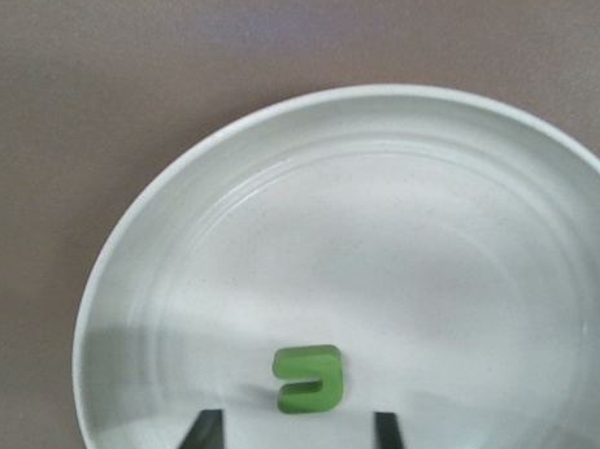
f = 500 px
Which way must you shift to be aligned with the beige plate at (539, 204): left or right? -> right
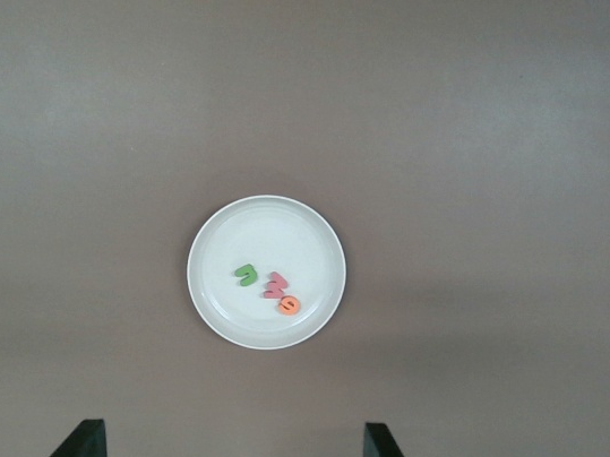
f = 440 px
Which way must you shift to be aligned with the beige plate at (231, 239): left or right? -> left
